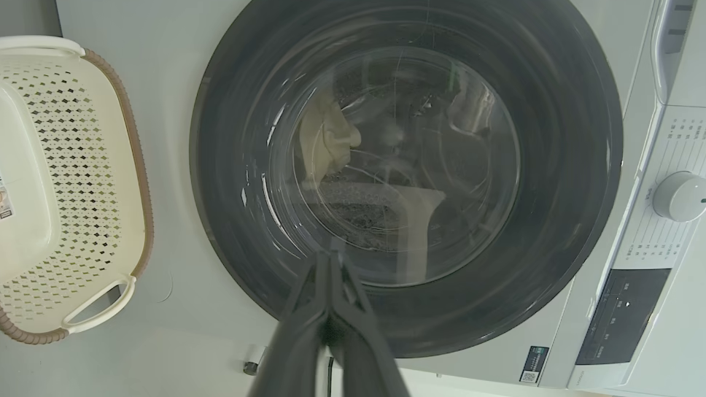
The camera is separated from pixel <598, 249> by 17.3 in.
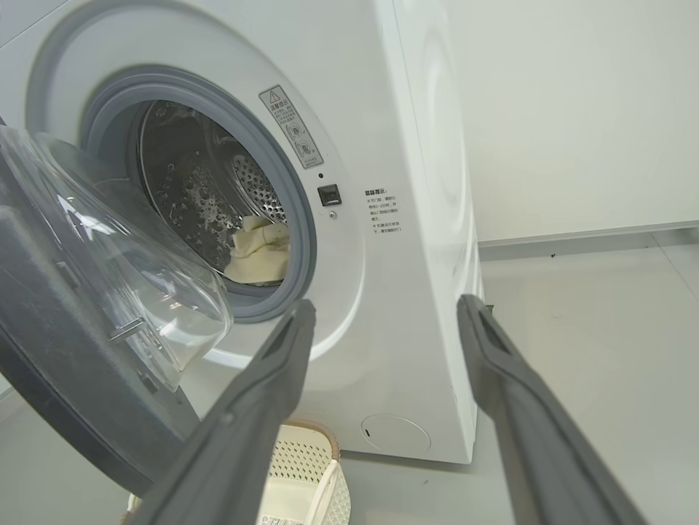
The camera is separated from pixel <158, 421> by 9.2 in.
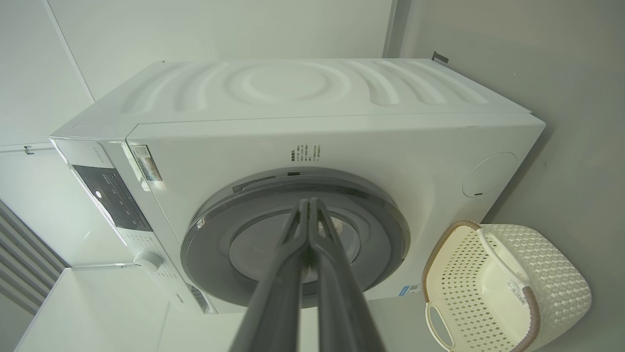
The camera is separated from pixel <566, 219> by 16.1 in.
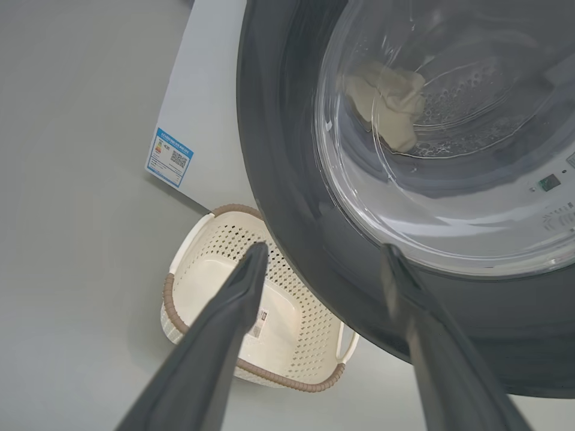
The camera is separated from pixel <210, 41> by 14.7 in.
